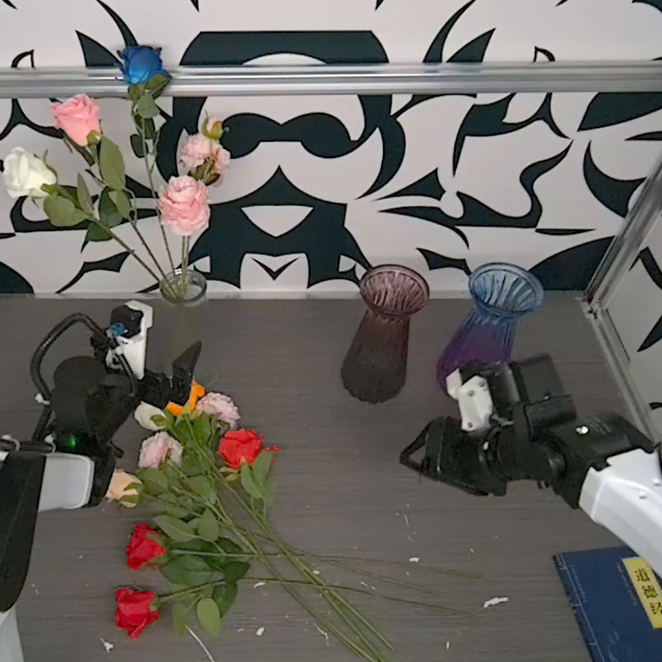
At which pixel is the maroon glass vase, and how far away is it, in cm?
(379, 344), 101.3 cm
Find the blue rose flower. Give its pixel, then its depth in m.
(144, 67), 0.884 m
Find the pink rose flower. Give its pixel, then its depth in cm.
(80, 116), 84.2 cm
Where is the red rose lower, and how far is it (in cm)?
(135, 610), 83.8 cm
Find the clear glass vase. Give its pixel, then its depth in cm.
(181, 286), 99.9 cm
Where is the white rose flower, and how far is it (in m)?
(26, 173), 0.766 m
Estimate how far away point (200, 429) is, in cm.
102.3
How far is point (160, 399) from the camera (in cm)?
88.3
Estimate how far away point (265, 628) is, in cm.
86.6
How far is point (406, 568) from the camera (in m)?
0.921
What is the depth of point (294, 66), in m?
0.955
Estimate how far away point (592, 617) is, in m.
0.864
